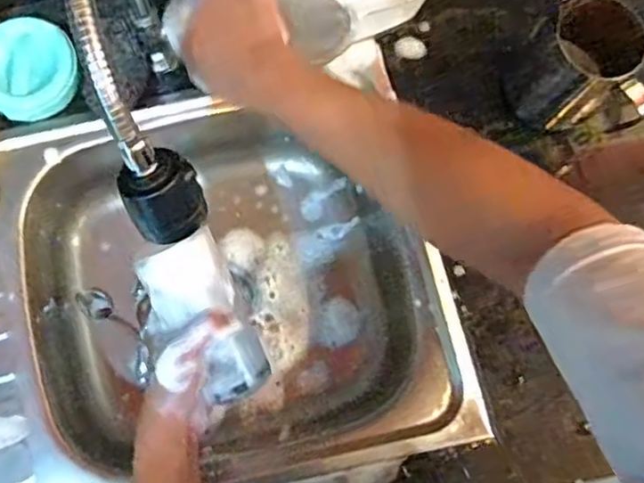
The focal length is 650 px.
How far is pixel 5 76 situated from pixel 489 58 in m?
0.498

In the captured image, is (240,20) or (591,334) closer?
(591,334)

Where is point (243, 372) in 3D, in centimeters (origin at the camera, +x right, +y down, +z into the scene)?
(-6.5, 10.5, 51.6)

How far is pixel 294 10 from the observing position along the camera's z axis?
0.585 meters

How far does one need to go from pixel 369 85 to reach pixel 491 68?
132 mm

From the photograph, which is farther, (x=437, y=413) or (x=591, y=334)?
(x=437, y=413)

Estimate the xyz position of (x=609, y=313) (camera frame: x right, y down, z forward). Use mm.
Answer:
(135, 35, 330)

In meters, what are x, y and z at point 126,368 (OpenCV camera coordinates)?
(-0.224, 0.145, 0.715)

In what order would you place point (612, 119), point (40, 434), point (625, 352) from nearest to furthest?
1. point (625, 352)
2. point (40, 434)
3. point (612, 119)

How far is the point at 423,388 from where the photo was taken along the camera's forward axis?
2.077 ft

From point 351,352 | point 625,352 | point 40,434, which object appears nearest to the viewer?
point 625,352

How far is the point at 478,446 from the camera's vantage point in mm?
616

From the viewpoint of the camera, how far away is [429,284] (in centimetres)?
64.3

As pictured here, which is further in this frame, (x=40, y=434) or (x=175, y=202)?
(x=40, y=434)

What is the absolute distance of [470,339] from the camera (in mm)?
633

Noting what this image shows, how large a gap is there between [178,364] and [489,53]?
0.465 meters

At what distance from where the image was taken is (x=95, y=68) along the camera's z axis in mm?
333

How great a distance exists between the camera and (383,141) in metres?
0.425

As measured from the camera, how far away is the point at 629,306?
1.066ft

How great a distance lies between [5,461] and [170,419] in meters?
0.212

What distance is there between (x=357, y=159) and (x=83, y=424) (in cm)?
43.3

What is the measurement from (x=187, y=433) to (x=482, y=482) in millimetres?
281

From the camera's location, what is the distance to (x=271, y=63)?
46.2cm
